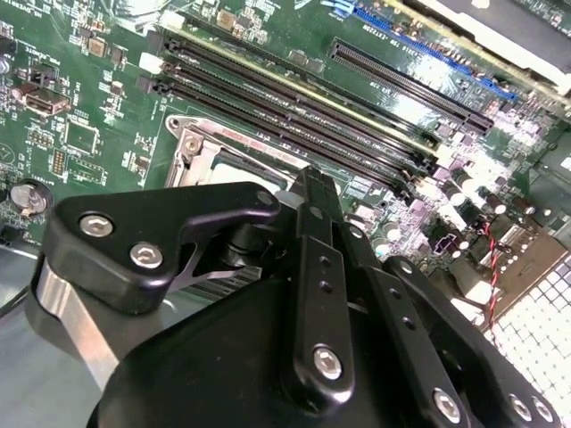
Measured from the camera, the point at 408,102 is eighteen centimetres away.
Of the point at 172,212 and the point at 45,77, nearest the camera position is the point at 172,212.
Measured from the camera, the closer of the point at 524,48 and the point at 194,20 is the point at 524,48.
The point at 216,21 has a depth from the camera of sixteen centimetres.
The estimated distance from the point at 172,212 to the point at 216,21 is eleven centimetres.
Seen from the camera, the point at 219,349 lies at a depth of six centimetres.
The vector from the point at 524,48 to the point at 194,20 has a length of thirteen centimetres.
